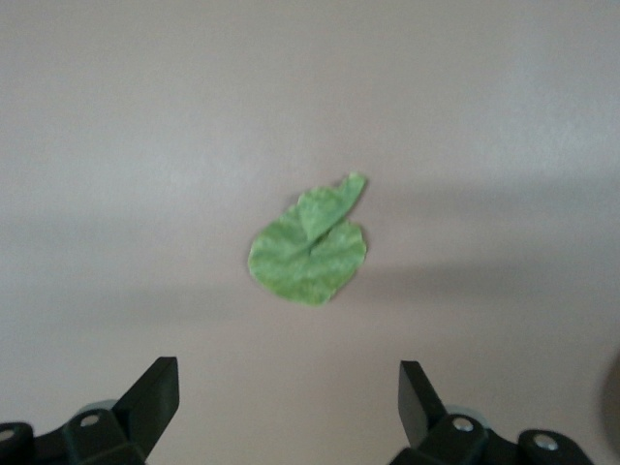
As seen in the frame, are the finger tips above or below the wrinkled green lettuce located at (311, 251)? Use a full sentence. The finger tips appear below the wrinkled green lettuce located at (311, 251) in the frame.
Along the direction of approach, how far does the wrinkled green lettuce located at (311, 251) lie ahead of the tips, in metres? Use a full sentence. The approach-axis offset between the TCP and the wrinkled green lettuce located at (311, 251) is 0.214 metres.
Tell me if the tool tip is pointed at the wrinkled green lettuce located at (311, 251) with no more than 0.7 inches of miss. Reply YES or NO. NO
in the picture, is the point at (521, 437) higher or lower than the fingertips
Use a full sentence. The point at (521, 437) is lower in the picture.
